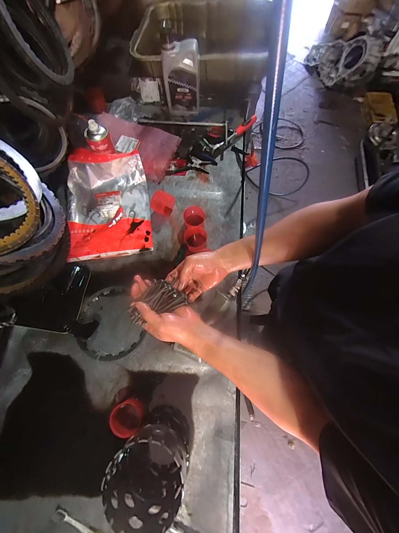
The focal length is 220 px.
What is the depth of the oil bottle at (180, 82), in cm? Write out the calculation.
Edge pixels: (181, 40), (185, 116)
Real size ≈ 24.7 cm
Size in pixels = sqrt((185 - 181)^2 + (116 - 40)^2) = 76 px
Depth = focal length * real size / size in pixels = 220 * 24.7 / 76 = 71.5 cm
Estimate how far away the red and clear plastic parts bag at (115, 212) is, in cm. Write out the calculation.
Edge pixels: (85, 148), (85, 260)
Real size ≈ 33.8 cm
Size in pixels = 260 - 148 = 112 px
Depth = focal length * real size / size in pixels = 220 * 33.8 / 112 = 66.4 cm
